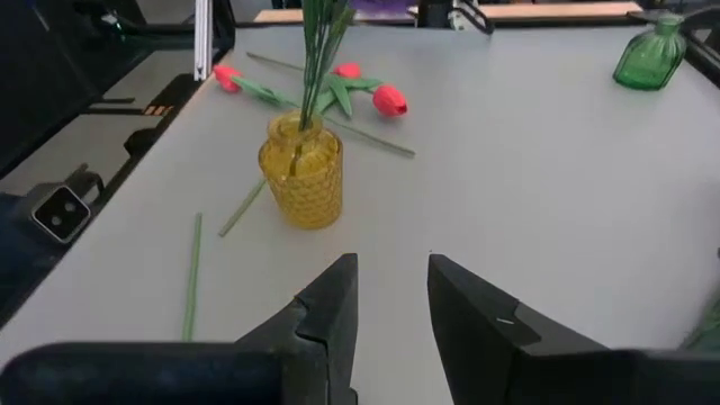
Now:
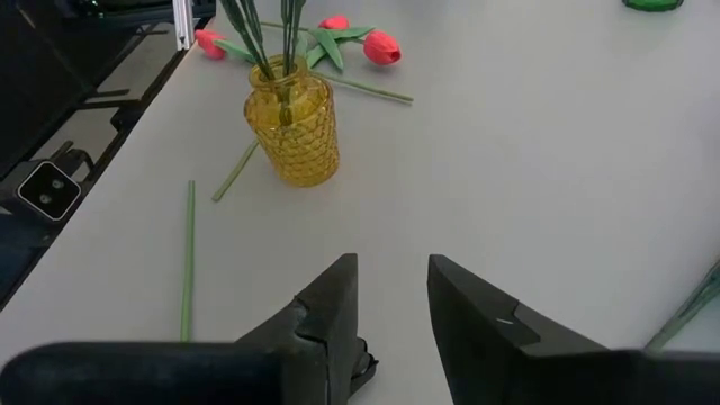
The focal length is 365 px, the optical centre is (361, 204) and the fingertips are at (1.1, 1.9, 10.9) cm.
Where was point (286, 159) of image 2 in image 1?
[293, 204]
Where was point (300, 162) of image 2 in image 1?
[307, 208]
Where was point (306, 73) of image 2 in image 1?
[320, 131]
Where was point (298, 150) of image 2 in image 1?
[306, 198]
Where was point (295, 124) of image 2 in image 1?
[305, 175]
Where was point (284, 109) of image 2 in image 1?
[296, 161]
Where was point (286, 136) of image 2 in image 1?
[295, 185]
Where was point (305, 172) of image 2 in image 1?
[310, 217]
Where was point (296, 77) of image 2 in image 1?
[311, 134]
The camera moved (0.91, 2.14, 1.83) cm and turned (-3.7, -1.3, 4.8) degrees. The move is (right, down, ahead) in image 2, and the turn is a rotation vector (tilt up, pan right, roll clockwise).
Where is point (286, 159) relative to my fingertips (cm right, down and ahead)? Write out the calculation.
Match in image 1: (293, 204)
Lens distortion: small
Corrected for the turn = (293, 204) rotated by (3.7, 1.3, -4.8) degrees = (301, 186)
Shift in y = 186 - 159 = 27 px
Pixels from centre = 186 - 204 = -18 px
Depth = (focal length × move down - pixels from centre × move ahead) / shift = (365 × 2.14 - (-18) × 1.83) / 27 = (781.1 - (-32.94)) / 27 = 814.04 / 27 = 30.1 cm
Right of the camera = (x - centre x) × depth / focal length = (286 - 361) × 30.1 / 365 = -6.2 cm
Down from the camera = (y - centre y) × depth / focal length = (159 - 204) × 30.1 / 365 = -3.7 cm
From the fingertips = (right, down, depth) - fingertips = (-6.2, -3.7, 30.1) - (1.1, 1.9, 10.9) = (-7.3, -5.6, 19.2) cm
Would closing now pinch that exact spot? no
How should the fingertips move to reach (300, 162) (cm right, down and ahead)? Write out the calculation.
Match in image 1: (307, 208)
Lens distortion: small
Corrected for the turn = (307, 208) rotated by (3.7, 1.3, -4.8) degrees = (315, 189)
Shift in y = 189 - 162 = 27 px
Pixels from centre = 189 - 204 = -15 px
Depth = (focal length × move down - pixels from centre × move ahead) / shift = (365 × 2.14 - (-15) × 1.83) / 27 = (781.1 - (-27.45)) / 27 = 808.55 / 27 = 29.9 cm
Right of the camera = (x - centre x) × depth / focal length = (300 - 361) × 29.9 / 365 = -5.0 cm
Down from the camera = (y - centre y) × depth / focal length = (162 - 204) × 29.9 / 365 = -3.4 cm
From the fingertips = (right, down, depth) - fingertips = (-5.0, -3.4, 29.9) - (1.1, 1.9, 10.9) = (-6.1, -5.3, 19.0) cm
Would closing now pinch that exact spot? no
